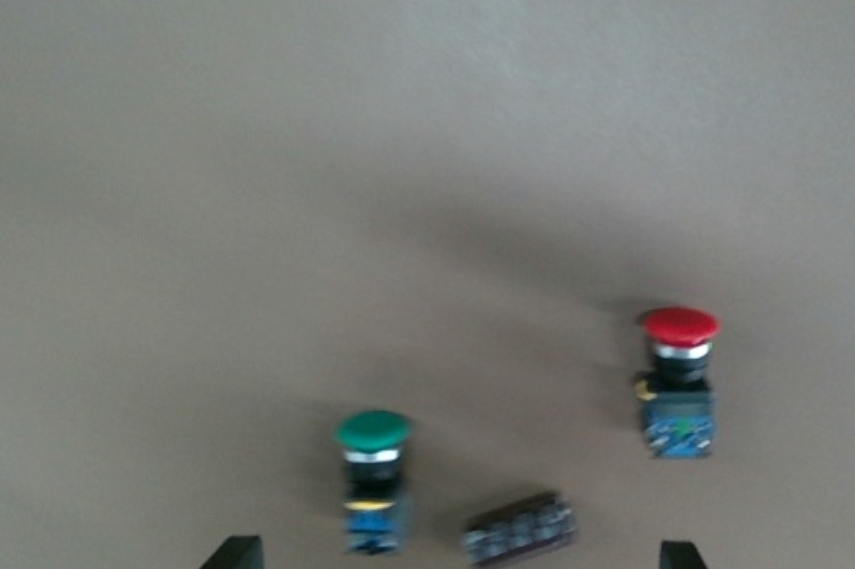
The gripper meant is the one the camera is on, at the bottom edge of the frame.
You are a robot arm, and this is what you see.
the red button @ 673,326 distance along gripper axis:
20.4 cm
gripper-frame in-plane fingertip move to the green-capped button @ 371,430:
6.8 cm left, 3.4 cm down
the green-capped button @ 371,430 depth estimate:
38.6 cm
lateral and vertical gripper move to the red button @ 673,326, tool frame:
9.9 cm right, 2.9 cm up
